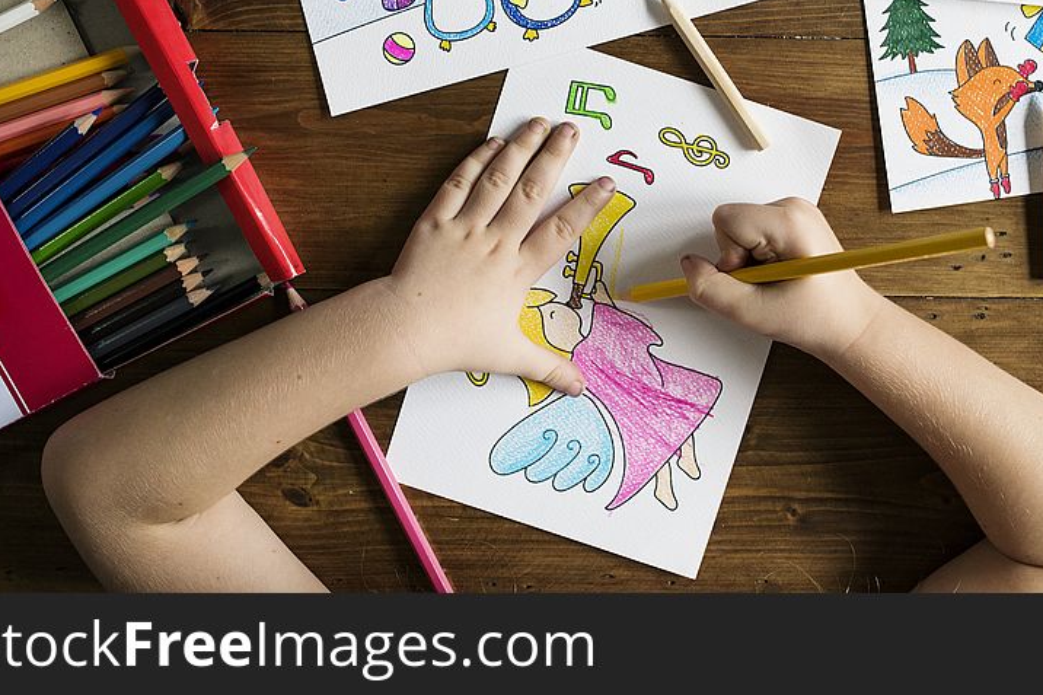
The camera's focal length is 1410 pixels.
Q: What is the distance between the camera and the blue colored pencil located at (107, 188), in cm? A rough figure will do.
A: ~63 centimetres.
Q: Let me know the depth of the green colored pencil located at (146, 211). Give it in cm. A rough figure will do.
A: ~62 centimetres.
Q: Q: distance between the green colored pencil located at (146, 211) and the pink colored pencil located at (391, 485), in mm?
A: ~175 millimetres.
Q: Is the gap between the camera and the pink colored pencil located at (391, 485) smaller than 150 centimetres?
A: Yes.
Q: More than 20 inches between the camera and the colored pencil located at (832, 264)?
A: Yes.
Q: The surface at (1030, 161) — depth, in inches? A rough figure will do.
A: ~27 inches.
